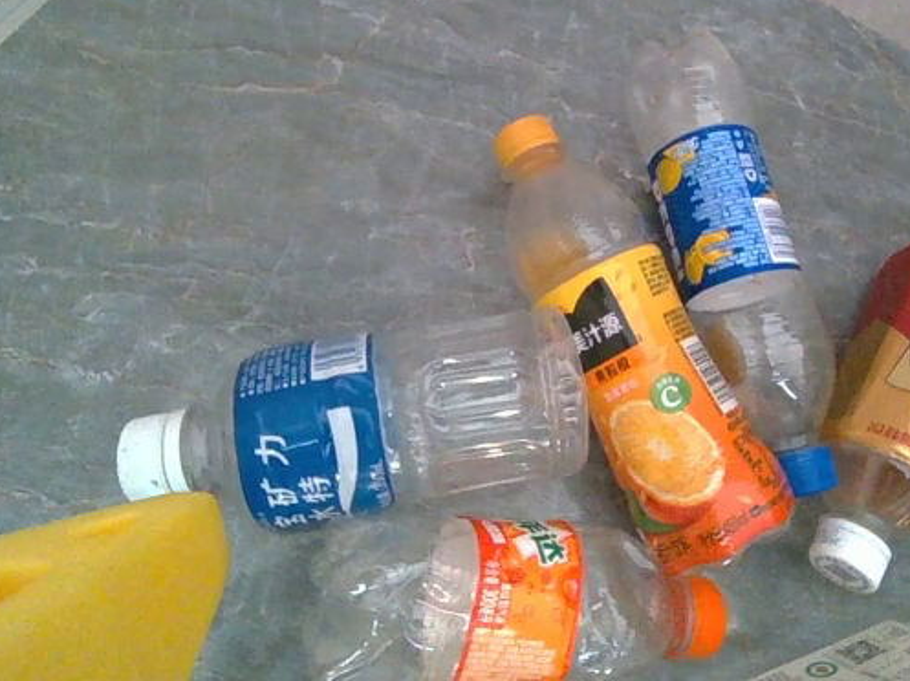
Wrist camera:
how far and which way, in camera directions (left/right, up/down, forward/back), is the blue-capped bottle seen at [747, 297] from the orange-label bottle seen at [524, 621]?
9.5 centimetres right, 10.2 centimetres up, 8.3 centimetres forward
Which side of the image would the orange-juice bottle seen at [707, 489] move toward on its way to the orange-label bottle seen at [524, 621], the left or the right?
Left
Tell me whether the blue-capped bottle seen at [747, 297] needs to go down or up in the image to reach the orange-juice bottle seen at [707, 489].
Down
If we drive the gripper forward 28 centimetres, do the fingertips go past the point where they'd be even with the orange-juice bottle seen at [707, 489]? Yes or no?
Yes
